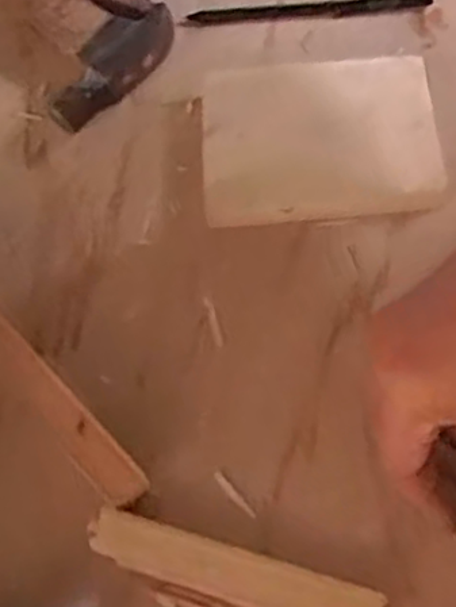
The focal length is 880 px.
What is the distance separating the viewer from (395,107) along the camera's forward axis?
0.466m

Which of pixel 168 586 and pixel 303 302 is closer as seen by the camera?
pixel 168 586

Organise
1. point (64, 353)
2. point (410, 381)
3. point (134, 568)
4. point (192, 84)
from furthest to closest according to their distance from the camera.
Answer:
point (192, 84)
point (64, 353)
point (134, 568)
point (410, 381)

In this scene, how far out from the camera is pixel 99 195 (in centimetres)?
48.7

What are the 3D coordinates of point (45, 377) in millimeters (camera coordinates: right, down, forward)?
(-82, 32, 425)

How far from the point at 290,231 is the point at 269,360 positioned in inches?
2.66

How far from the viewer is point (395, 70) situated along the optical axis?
474 mm

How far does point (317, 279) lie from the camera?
455mm

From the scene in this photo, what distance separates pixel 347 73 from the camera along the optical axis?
18.84 inches

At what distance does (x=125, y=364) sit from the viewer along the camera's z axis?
44.4 cm

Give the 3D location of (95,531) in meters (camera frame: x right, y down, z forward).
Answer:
(-0.054, 0.094, 0.401)

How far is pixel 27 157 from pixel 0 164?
0.015 m

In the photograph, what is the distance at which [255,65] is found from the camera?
495 millimetres

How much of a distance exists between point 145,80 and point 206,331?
157mm

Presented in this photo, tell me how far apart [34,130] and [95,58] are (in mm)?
56

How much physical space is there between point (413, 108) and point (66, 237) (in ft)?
0.654

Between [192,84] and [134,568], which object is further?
[192,84]

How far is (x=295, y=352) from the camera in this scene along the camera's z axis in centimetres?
44.5

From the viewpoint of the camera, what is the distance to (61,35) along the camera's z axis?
0.497 m

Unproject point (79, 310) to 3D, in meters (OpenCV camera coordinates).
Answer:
(-0.073, 0.002, 0.452)

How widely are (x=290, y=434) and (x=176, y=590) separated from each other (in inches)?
3.16

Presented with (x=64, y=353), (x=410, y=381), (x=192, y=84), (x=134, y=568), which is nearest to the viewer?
(x=410, y=381)

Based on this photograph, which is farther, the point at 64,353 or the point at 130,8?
the point at 130,8
